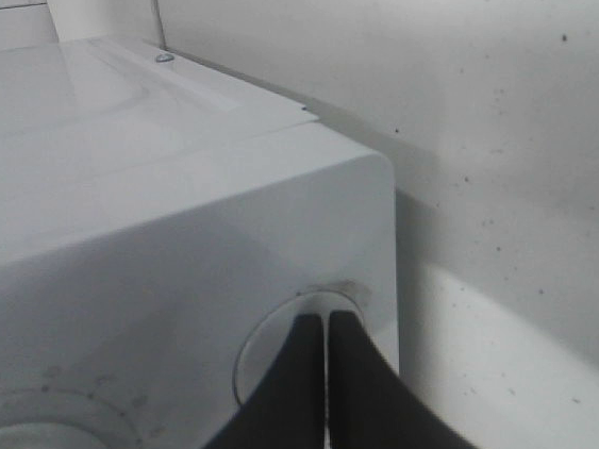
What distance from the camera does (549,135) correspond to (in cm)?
10.1

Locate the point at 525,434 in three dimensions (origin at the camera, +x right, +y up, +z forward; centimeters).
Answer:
(5.4, -5.0, 12.8)

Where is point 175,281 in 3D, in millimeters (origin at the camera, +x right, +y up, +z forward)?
(-23, -11, 101)

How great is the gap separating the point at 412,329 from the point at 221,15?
6.07 inches

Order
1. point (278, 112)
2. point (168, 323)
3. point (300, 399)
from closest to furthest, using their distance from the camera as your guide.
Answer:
point (300, 399)
point (168, 323)
point (278, 112)

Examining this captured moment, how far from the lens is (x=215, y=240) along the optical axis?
102 mm

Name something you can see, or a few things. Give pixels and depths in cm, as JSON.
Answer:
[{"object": "round button", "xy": [256, 367], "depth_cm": 11.8}]

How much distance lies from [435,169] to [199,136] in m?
0.062

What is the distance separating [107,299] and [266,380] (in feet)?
0.105

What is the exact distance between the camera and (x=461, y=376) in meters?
0.144

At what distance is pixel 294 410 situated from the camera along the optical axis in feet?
0.260

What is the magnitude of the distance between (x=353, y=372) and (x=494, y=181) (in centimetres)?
5.5

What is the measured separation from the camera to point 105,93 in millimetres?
190

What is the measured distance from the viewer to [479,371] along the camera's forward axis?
0.451ft

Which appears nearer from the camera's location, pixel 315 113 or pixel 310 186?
pixel 310 186

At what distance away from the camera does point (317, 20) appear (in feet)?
0.536

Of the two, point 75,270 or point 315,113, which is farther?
point 315,113

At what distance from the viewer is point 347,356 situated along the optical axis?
0.096m
